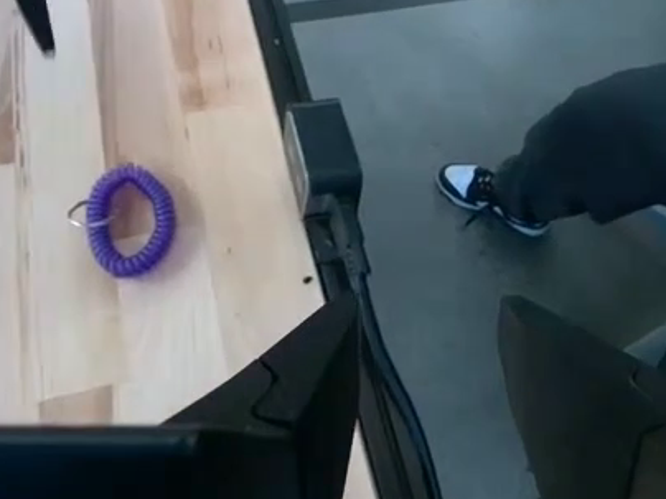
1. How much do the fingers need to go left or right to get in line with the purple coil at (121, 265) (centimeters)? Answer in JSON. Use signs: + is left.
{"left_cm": 13.4}
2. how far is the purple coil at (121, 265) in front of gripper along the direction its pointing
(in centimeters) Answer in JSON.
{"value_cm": 13.5}
